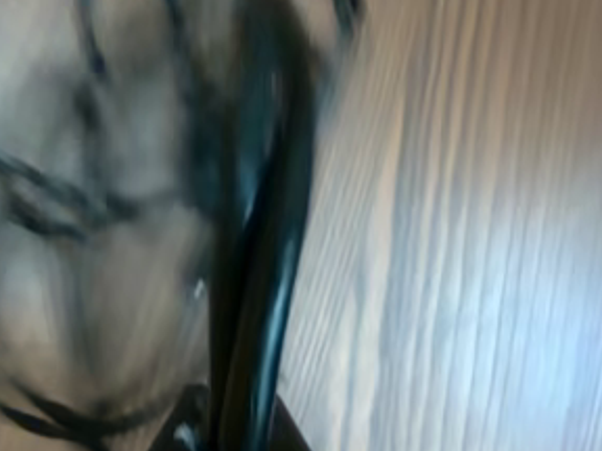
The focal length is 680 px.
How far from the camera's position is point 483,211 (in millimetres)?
279

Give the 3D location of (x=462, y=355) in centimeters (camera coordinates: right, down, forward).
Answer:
(6.3, 5.1, 27.7)

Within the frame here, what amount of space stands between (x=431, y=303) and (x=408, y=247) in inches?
0.94

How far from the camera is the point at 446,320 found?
275 mm

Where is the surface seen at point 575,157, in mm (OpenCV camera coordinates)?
(113, -29, 291)

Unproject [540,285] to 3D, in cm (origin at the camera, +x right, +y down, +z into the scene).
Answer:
(9.6, 2.4, 28.6)

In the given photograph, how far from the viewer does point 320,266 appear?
0.261 metres

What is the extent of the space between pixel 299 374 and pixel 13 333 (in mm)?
104

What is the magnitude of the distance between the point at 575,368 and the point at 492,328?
0.041 m

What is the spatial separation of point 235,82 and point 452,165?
0.093 metres

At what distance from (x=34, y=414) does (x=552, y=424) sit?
201mm

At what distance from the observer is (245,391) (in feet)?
0.278

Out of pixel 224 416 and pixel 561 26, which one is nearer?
pixel 224 416

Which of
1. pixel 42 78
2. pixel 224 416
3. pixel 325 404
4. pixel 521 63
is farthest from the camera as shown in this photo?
pixel 521 63

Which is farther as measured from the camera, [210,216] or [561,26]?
[561,26]

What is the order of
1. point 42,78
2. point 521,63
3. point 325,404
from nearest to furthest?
point 42,78 < point 325,404 < point 521,63

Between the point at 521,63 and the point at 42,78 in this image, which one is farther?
the point at 521,63

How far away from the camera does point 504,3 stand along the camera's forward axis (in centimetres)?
28.1

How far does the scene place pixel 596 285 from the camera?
11.54 inches

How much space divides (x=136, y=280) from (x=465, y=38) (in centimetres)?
16.1

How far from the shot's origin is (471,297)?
278 mm

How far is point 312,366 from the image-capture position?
0.260 meters

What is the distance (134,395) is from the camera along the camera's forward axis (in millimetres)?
242
